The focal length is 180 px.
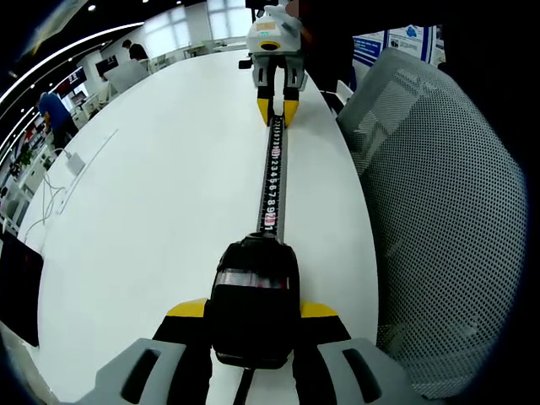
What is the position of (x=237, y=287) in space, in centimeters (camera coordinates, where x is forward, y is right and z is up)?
(8.0, -1.1, -3.5)

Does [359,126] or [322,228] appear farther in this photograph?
[359,126]

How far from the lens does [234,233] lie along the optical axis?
181 mm

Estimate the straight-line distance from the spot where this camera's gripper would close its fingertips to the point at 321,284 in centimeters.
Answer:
6.2

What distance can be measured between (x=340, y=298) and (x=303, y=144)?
21.2cm

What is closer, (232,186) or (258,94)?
(232,186)

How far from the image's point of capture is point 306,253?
16.6 centimetres

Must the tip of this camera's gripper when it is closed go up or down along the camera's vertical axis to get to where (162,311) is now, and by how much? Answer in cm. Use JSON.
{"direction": "down", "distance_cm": 3.8}

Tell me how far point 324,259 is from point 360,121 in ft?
0.883

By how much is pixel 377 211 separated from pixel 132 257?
0.310 m

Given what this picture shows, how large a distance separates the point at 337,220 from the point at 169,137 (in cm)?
31.6

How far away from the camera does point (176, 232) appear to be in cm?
18.3

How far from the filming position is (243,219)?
7.41 inches

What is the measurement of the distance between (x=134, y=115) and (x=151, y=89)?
335 millimetres

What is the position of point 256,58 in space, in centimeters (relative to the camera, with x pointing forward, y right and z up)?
(21.7, -0.8, 25.8)

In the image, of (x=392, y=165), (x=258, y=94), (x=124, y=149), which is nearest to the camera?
(x=392, y=165)

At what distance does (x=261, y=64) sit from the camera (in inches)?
8.64

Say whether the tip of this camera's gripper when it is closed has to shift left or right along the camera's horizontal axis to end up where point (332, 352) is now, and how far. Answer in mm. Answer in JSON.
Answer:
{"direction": "right", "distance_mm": 24}

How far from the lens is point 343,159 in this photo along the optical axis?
23.2 cm

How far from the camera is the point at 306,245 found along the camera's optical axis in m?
0.170

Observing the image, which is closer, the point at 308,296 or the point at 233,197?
the point at 308,296

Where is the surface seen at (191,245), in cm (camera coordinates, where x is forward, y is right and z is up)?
(17.5, -7.2, -3.4)

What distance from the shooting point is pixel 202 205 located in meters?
0.200

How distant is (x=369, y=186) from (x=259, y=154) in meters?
0.166

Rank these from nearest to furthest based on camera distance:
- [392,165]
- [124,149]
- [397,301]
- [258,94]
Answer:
1. [397,301]
2. [392,165]
3. [258,94]
4. [124,149]

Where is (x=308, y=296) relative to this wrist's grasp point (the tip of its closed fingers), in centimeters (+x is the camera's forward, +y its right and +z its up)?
(2.9, 3.9, -1.6)

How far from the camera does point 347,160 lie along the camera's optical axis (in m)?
0.231
